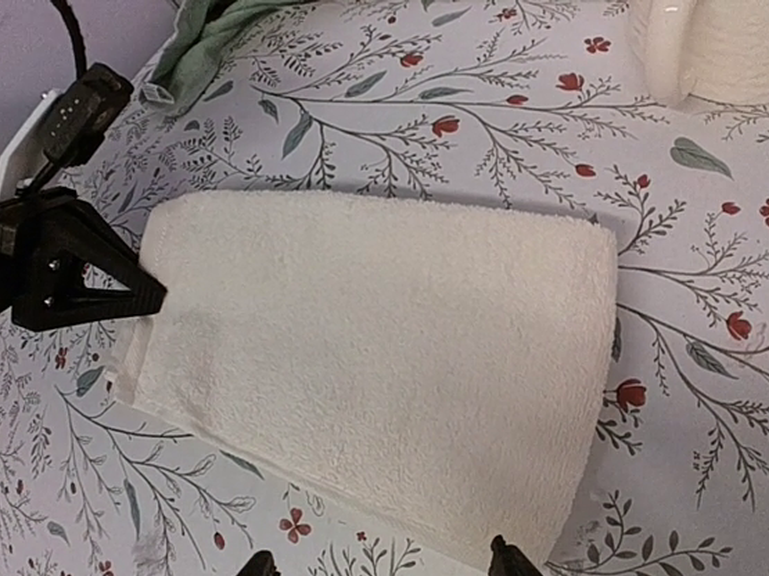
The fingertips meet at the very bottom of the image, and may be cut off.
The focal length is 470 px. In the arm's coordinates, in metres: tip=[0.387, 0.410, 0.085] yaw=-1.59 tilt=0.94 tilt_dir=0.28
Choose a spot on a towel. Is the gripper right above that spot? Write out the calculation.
Towel: at (396, 353)
Spot straight below the gripper: (456, 555)
Offset right in the image ~ -0.016 m
Offset up in the image ~ 0.076 m
Image right, in the arm's axes = (cos(yaw), sin(yaw)) = (cos(-1.59), sin(-1.59)) = (-0.019, -1.000)
Image up, in the arm's axes = (-sin(yaw), cos(yaw)) = (1.000, -0.019)
Move = offset right * image right + offset up * image up = -0.016 * (-0.019, -1.000) + 0.076 * (1.000, -0.019) = (0.076, 0.015) m
Goal = tip + move = (0.387, 0.410) + (0.076, 0.015) = (0.463, 0.425) m
Distance to move = sqrt(0.076**2 + 0.015**2) = 0.077 m
Lined up (within 0.02 m)? 0.077 >= 0.02, so no
